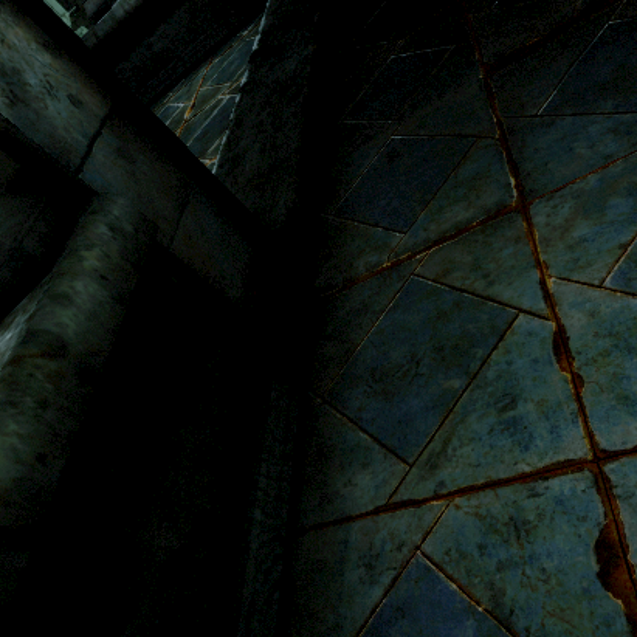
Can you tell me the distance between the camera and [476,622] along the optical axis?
3.25 ft

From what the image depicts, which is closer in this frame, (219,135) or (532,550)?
(532,550)

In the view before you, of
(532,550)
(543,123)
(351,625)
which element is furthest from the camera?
(543,123)

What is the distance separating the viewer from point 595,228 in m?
1.42

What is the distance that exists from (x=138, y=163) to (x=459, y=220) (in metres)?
1.10

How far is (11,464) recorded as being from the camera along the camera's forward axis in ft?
3.09

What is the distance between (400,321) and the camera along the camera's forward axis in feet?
5.64

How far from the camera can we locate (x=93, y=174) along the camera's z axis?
1.62 metres

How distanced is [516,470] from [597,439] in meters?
0.20

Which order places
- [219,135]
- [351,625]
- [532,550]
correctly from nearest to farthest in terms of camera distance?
[532,550] → [351,625] → [219,135]

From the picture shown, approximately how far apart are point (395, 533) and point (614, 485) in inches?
21.9

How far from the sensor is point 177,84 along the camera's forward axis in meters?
7.14

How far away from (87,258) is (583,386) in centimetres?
124

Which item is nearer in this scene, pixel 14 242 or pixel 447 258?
pixel 14 242

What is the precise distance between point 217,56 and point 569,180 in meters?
5.95

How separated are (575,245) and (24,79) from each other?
162 centimetres

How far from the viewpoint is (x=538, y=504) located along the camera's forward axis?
41.6 inches

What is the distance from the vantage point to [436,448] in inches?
52.1

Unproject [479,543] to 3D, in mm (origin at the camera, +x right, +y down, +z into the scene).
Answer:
(386, 536, 1091)

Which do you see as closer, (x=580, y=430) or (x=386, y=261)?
(x=580, y=430)

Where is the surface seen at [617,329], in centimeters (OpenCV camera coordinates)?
(77, 3, 119)

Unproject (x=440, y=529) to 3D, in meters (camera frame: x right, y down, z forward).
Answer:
(0.31, 0.53, 1.17)

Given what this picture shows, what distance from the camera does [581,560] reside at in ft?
3.06
